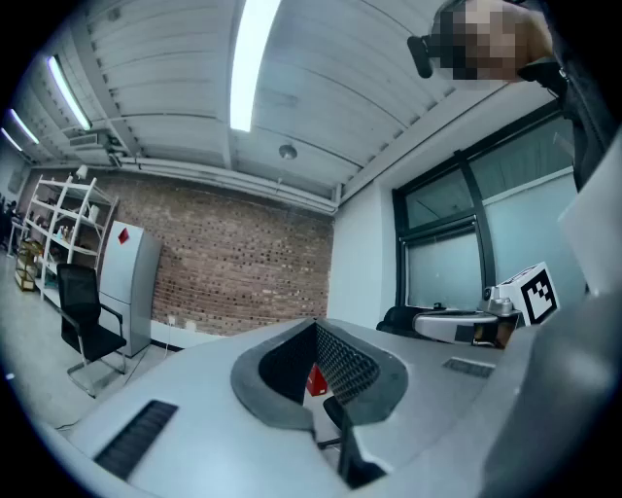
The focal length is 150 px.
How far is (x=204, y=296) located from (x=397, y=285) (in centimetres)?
236.5

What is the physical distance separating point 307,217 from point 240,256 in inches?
48.35

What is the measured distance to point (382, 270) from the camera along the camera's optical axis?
4.606ft

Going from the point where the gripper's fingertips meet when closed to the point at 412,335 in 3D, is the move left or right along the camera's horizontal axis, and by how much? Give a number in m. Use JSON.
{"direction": "right", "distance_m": 0.698}

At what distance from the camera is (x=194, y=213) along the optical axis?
1749 millimetres

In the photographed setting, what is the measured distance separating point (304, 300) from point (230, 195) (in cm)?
196.6

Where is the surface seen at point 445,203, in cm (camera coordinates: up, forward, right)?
(46.7, 121.3, 142.1)

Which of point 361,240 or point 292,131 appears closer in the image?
point 292,131

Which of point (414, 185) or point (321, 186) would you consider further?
point (321, 186)

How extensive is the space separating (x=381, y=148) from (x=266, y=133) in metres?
1.362

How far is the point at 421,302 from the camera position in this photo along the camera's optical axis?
3.997 feet

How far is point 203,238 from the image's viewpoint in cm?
175.3

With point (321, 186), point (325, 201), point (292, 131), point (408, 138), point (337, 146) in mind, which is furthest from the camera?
point (321, 186)

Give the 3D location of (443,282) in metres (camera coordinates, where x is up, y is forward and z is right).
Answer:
(-0.320, 1.054, 1.194)

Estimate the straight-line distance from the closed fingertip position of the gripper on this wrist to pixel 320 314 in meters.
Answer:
2.325

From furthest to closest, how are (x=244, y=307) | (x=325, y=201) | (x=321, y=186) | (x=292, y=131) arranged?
1. (x=321, y=186)
2. (x=325, y=201)
3. (x=244, y=307)
4. (x=292, y=131)

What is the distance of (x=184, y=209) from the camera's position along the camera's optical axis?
5.545 feet

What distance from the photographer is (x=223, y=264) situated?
180.6 centimetres

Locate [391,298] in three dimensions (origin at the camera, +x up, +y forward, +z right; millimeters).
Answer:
(-530, 1382, 822)

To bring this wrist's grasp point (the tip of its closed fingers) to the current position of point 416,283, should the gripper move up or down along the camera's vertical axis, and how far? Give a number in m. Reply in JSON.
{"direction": "down", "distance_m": 0.324}

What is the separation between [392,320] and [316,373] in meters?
0.986

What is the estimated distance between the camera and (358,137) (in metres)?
1.380

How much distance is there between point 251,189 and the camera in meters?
1.952

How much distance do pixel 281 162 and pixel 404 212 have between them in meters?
1.809

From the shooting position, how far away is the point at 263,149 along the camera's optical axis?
1652 mm

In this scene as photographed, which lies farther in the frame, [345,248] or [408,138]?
[345,248]

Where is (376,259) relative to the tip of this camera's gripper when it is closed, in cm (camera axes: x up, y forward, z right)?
(-7.4, 139.9, 68.6)
